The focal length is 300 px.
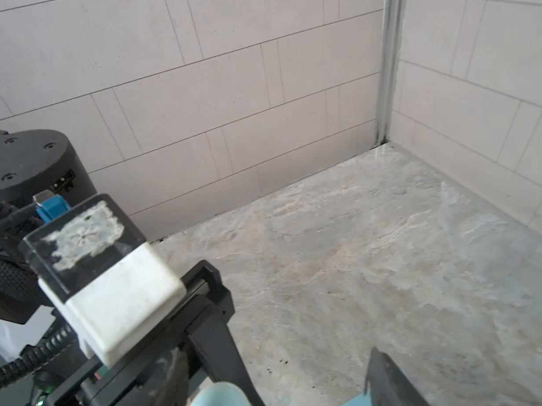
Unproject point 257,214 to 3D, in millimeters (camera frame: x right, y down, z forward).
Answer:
(-33, 26, 686)

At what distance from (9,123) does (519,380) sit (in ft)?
2.83

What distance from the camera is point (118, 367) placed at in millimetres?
150

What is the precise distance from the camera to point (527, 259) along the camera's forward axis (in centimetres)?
50.4

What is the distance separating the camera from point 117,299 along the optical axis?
0.10 m

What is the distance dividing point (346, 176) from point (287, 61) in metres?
0.29

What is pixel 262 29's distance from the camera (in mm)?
599

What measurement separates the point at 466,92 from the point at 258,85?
433 mm

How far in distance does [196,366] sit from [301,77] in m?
0.63

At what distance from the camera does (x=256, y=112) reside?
0.69 metres

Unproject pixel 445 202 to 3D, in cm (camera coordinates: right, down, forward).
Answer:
(37.4, 0.1, 62.5)

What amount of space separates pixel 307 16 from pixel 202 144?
341 mm

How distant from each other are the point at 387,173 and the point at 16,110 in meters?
0.75

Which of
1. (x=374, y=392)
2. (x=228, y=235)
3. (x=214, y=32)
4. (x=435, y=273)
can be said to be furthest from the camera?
(x=228, y=235)

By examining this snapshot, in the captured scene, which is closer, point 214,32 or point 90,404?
point 90,404

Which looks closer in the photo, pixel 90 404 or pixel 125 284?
pixel 125 284

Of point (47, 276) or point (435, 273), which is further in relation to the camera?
point (435, 273)

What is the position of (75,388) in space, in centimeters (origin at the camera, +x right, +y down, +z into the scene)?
(-9.6, 8.5, 14.7)

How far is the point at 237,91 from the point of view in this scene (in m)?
0.64

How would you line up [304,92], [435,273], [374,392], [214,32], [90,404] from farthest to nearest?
[304,92], [214,32], [435,273], [90,404], [374,392]

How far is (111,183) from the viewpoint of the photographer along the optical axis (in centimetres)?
63.8

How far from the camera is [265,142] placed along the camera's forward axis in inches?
28.93

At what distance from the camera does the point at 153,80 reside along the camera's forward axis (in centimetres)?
56.8
